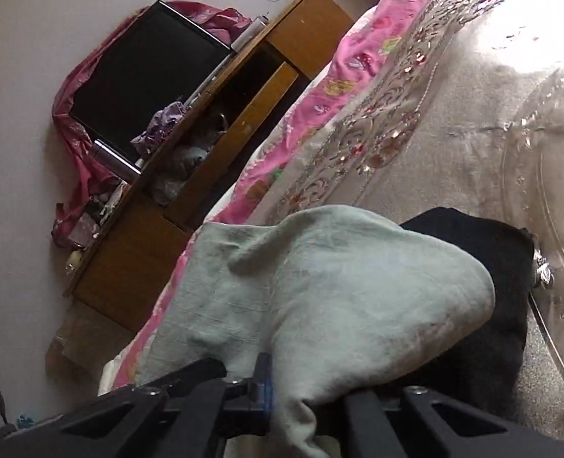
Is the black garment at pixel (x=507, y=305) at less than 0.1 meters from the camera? no
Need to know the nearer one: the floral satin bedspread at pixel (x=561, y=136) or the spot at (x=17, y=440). spot at (x=17, y=440)
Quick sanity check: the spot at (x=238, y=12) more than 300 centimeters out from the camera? no
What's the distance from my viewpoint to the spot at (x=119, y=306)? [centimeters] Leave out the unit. 106.7
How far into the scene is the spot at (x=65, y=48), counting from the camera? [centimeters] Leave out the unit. 126.9
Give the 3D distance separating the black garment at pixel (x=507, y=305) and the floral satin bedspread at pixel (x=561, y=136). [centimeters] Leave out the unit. 13.5
